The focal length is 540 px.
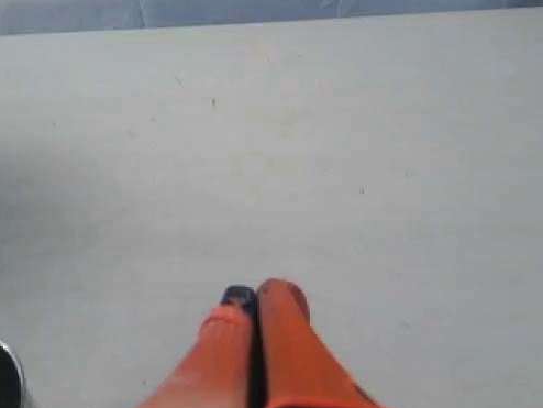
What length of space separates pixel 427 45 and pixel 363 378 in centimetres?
41.1

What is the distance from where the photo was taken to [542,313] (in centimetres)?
32.2

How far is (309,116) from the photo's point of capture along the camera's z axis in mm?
494

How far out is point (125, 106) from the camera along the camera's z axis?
522 millimetres

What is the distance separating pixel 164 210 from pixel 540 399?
0.264 m

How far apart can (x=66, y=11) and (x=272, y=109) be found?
0.398 metres

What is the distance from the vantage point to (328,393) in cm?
7.6

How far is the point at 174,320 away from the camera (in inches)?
12.94

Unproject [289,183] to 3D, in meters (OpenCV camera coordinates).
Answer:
(0.014, -0.016, 0.421)

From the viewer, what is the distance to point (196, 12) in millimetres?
722

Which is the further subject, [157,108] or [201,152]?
[157,108]

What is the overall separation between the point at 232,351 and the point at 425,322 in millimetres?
256

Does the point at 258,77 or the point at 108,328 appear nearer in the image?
the point at 108,328

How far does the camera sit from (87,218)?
0.401 m

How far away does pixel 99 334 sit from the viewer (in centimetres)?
32.3

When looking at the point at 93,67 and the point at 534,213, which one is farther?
the point at 93,67

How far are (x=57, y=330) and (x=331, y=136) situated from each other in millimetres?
263

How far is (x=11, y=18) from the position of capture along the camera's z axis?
0.737 meters

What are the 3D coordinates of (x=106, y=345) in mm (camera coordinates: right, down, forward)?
(-96, 82, 317)

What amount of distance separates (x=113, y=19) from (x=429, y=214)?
544 millimetres

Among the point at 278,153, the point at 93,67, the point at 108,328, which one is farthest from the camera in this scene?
the point at 93,67

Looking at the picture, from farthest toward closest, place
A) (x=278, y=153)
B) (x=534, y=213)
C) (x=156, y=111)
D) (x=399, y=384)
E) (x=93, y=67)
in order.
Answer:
(x=93, y=67) → (x=156, y=111) → (x=278, y=153) → (x=534, y=213) → (x=399, y=384)

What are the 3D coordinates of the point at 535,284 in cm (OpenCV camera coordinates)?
(16.0, 4.8, 33.7)
